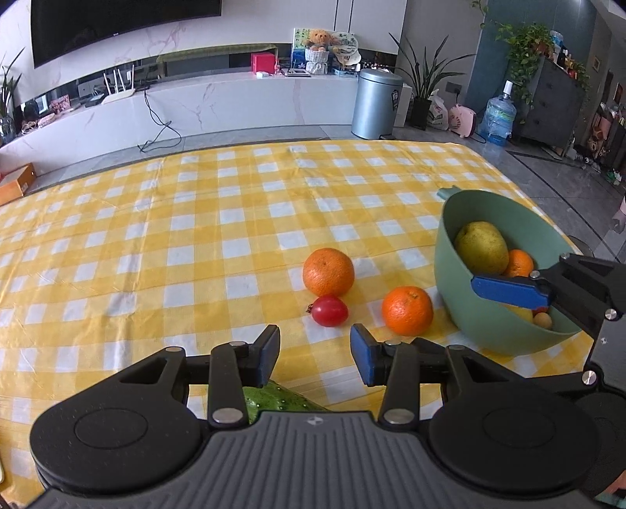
### How far back from the lens is the surface at (490, 99)? Reply in plain English.
Approximately 2026 mm.

### So how far away from us is the surface at (532, 308) in this picture? Reply in plain English.
It's about 141 mm away.

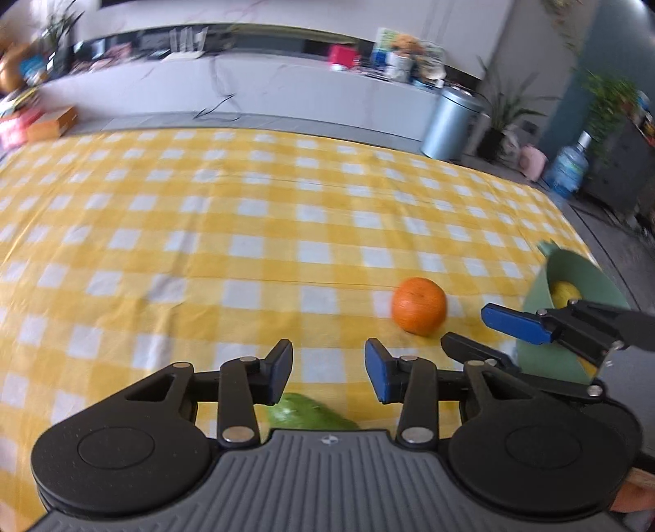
### How far back from the lens is the surface at (214, 148)? Reply in plain English.
Approximately 379 mm.

### So how far away from us is the surface at (412, 326) in this picture? Reply in plain English.
It's about 231 mm away.

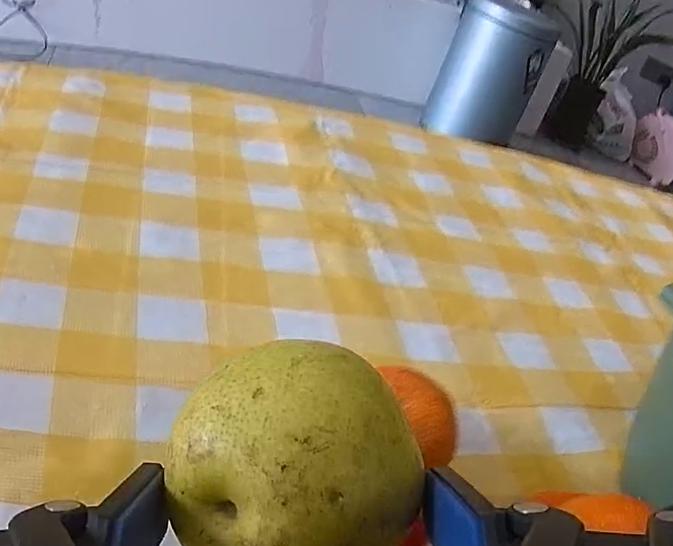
### How far back from the lens is the surface at (242, 499)? Reply in plain English.
Approximately 118 mm.

### So how far away from us is the surface at (656, 31) in this picture? Reply in plain English.
It's about 2122 mm away.

